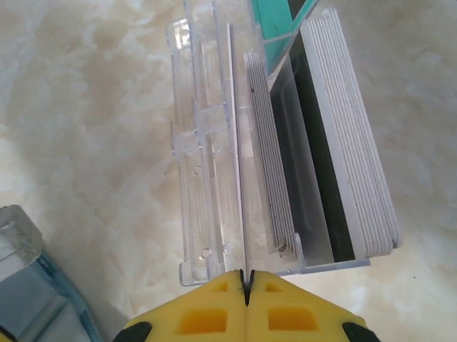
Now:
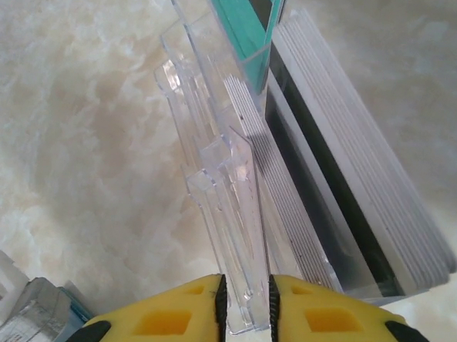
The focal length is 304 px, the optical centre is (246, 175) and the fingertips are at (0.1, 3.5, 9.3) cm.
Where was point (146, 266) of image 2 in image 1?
[118, 220]
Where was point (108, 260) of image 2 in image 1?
[77, 208]
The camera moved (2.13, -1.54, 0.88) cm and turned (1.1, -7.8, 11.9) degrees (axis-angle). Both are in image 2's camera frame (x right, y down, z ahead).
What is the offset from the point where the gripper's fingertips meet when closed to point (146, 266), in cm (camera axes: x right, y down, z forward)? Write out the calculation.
Match in image 1: (118, 220)
Lens distortion: small
With the camera's turn undone = (118, 220) rotated by (-1.1, 7.8, -11.9) degrees = (176, 244)
Parallax in x = 176 - 146 = 30 px
Pixels from centre = 176 - 246 = -70 px
Depth = (focal length * move right - pixels from centre * move ahead) / parallax = (304 * 2.13 - (-70) * 0.88) / 30 = (647.52 - (-61.6)) / 30 = 709.12 / 30 = 23.6 cm
Right of the camera = (x - centre x) * depth / focal length = (146 - 246) * 23.6 / 304 = -7.8 cm
Down from the camera = (y - centre y) * depth / focal length = (266 - 175) * 23.6 / 304 = 7.1 cm
From the fingertips = (right, down, depth) - fingertips = (-7.8, 7.1, 23.6) - (0.1, 3.5, 9.3) = (-7.9, 3.6, 14.3) cm
Between the fingers? no
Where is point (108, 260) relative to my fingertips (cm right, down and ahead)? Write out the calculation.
Match in image 1: (77, 208)
Lens distortion: small
With the camera's turn undone = (77, 208) rotated by (-1.1, 7.8, -11.9) degrees = (137, 240)
Parallax in x = 137 - 108 = 29 px
Pixels from centre = 137 - 246 = -109 px
Depth = (focal length * move right - pixels from centre * move ahead) / parallax = (304 * 2.13 - (-109) * 0.88) / 29 = (647.52 - (-95.92)) / 29 = 743.44 / 29 = 25.6 cm
Right of the camera ≈ -11.8 cm
Down from the camera ≈ 7.3 cm
From the fingertips = (right, down, depth) - fingertips = (-11.8, 7.3, 25.6) - (0.1, 3.5, 9.3) = (-11.9, 3.8, 16.3) cm
Between the fingers? no
